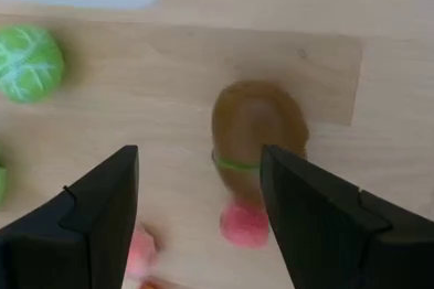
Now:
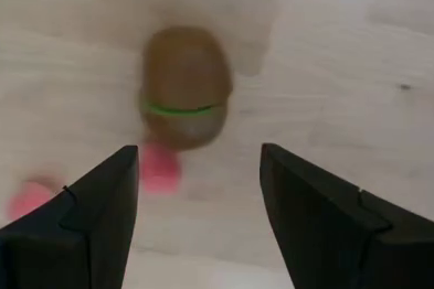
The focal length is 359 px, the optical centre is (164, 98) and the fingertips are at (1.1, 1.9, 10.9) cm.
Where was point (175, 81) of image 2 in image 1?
[239, 136]
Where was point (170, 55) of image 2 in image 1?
[235, 110]
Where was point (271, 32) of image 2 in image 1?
[359, 76]
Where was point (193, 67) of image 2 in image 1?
[260, 120]
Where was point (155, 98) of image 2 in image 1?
[225, 153]
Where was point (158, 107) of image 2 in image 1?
[228, 162]
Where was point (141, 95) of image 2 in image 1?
[215, 150]
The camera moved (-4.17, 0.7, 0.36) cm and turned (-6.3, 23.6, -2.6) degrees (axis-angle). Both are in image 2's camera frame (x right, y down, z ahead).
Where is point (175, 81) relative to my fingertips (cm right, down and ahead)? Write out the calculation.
Match in image 1: (239, 136)
Lens distortion: small
Corrected for the turn = (239, 136) rotated by (6.3, -23.6, 2.6) degrees = (88, 96)
Shift in x = 88 − 175 = -87 px
Pixels from centre = 88 − 164 = -76 px
Depth = (focal length × move right − pixels from centre × move ahead) / shift = (359 × (-4.17) − (-76) × 0.36) / (-87) = (-1497.03 − (-27.36)) / (-87) = -1469.67 / (-87) = 16.9 cm
Right of the camera = (x − centre x) × depth / focal length = (175 − 164) × 16.9 / 359 = 0.5 cm
Down from the camera = (y − centre y) × depth / focal length = (81 − 98) × 16.9 / 359 = -0.8 cm
Offset = (right, down, depth) − fingertips = (0.5, -0.8, 16.9) − (1.1, 1.9, 10.9) = (-0.6, -2.7, 6.0) cm
Between the fingers? no
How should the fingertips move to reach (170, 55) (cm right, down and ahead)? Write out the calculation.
Match in image 1: (235, 110)
Lens distortion: small
Corrected for the turn = (235, 110) rotated by (6.3, -23.6, 2.6) degrees = (85, 70)
Shift in x = 85 − 170 = -85 px
Pixels from centre = 85 − 164 = -79 px
Depth = (focal length × move right − pixels from centre × move ahead) / shift = (359 × (-4.17) − (-79) × 0.36) / (-85) = (-1497.03 − (-28.44)) / (-85) = -1468.59 / (-85) = 17.3 cm
Right of the camera = (x − centre x) × depth / focal length = (170 − 164) × 17.3 / 359 = 0.3 cm
Down from the camera = (y − centre y) × depth / focal length = (55 − 98) × 17.3 / 359 = -2.1 cm
Offset = (right, down, depth) − fingertips = (0.3, -2.1, 17.3) − (1.1, 1.9, 10.9) = (-0.8, -4.0, 6.4) cm
Between the fingers? no
